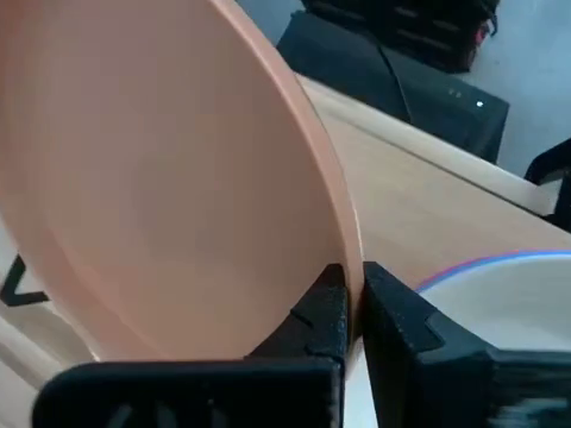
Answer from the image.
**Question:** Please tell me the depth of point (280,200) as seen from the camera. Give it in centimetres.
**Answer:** Close to 11.0 cm.

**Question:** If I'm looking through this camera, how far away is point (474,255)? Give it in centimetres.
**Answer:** I'd say 20.3 cm.

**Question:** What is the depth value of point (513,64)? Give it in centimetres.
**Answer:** 111.6 cm.

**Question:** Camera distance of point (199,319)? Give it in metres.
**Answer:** The camera is 0.153 m from point (199,319).

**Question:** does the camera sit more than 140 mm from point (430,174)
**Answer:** yes

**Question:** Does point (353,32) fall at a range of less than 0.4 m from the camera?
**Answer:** no

